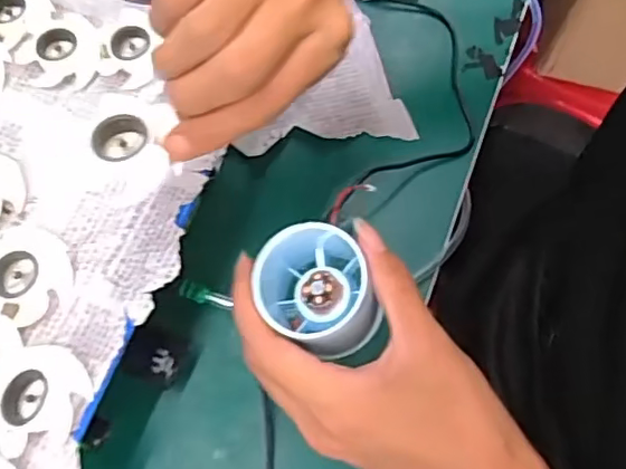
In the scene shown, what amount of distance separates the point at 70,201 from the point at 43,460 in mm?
118

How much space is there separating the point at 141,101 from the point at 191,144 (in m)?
0.120

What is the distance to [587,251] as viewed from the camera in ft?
1.321

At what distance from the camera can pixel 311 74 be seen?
23.0 cm

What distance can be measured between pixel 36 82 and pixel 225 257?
5.88 inches

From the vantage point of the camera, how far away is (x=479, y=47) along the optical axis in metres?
0.456

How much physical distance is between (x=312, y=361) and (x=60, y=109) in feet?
0.645

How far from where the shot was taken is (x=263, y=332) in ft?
0.920

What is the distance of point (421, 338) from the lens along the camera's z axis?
0.284 m

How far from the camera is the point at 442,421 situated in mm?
273

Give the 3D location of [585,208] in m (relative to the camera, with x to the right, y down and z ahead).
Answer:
(0.181, -0.020, 0.412)

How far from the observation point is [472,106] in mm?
441

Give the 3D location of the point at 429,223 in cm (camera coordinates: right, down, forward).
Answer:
(7.7, -1.0, 41.5)

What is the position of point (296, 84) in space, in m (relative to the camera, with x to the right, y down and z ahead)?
(-0.006, -0.058, 0.229)

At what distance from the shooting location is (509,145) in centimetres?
58.9

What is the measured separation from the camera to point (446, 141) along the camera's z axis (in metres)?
0.431
